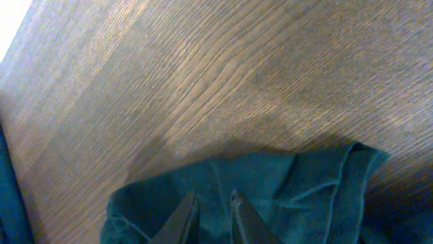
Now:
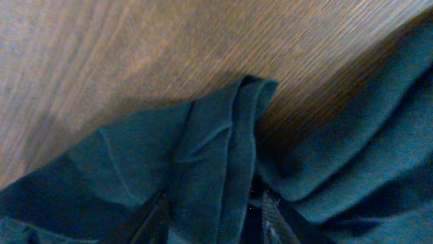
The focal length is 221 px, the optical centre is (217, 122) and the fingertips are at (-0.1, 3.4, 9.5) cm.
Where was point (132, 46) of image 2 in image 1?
[249, 98]
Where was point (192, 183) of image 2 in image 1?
[292, 229]
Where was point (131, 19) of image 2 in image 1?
[253, 78]
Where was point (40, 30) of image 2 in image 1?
[176, 73]
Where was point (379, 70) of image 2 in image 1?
out of view
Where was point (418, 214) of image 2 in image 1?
out of view
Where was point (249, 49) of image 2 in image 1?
[359, 119]
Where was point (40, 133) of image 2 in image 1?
[150, 152]
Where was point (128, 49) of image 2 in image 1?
[245, 101]
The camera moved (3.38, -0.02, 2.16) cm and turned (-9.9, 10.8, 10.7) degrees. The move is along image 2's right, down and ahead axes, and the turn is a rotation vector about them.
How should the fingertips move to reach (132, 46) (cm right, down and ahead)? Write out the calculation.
In image 1: (249, 98)
Lens distortion: small
With the camera's turn undone = (249, 98) rotated by (9.9, -10.8, -10.7) degrees = (199, 57)
Parallax in x = 199 - 132 = 67 px
Pixels from centre = 199 - 217 = -18 px
Depth = (focal length * move right - pixels from centre * move ahead) / parallax = (221 * 3.38 - (-18) * 2.16) / 67 = (746.98 - (-38.88)) / 67 = 785.86 / 67 = 11.7 cm
Right of the camera = (x - centre x) * depth / focal length = (132 - 217) * 11.7 / 221 = -4.5 cm
Down from the camera = (y - centre y) * depth / focal length = (46 - 122) * 11.7 / 221 = -4.0 cm
From the fingertips = (right, down, depth) - fingertips = (-4.5, -4.0, 11.7) - (-0.1, 3.4, 9.5) = (-4.4, -7.4, 2.2) cm
Would closing now pinch that exact spot? no
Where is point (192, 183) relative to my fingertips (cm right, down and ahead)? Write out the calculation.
In image 1: (292, 229)
Lens distortion: small
With the camera's turn undone = (292, 229) rotated by (9.9, -10.8, -10.7) degrees = (258, 171)
Parallax in x = 258 - 192 = 66 px
Pixels from centre = 258 - 217 = 41 px
Depth = (focal length * move right - pixels from centre * move ahead) / parallax = (221 * 3.38 - 41 * 2.16) / 66 = (746.98 - 88.56) / 66 = 658.42 / 66 = 10.0 cm
Right of the camera = (x - centre x) * depth / focal length = (192 - 217) * 10.0 / 221 = -1.1 cm
Down from the camera = (y - centre y) * depth / focal length = (183 - 122) * 10.0 / 221 = 2.8 cm
From the fingertips = (right, down, depth) - fingertips = (-1.1, 2.8, 10.0) - (-0.1, 3.4, 9.5) = (-1.0, -0.6, 0.5) cm
Would closing now pinch that exact spot? maybe
